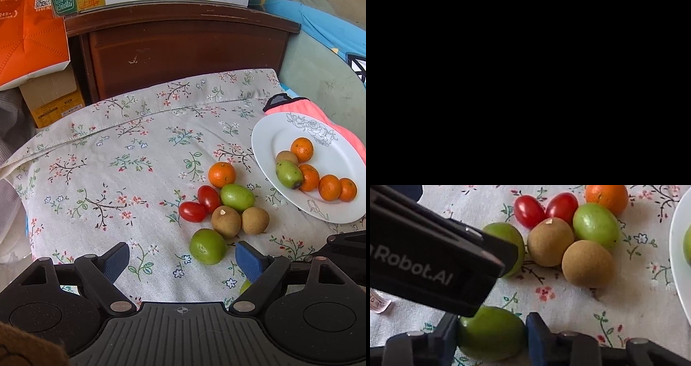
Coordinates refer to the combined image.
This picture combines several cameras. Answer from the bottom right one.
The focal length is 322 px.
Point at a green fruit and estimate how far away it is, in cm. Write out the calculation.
Pixel: (490, 334)
Endpoints: (492, 306), (492, 362)
Size in the image = 362 - 306 = 56 px
True size: about 2.5 cm
Depth = focal length * true size / size in the image = 322 * 2.5 / 56 = 14.4 cm
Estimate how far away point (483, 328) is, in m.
0.13
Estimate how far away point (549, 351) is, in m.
0.10
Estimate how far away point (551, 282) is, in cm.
18.9
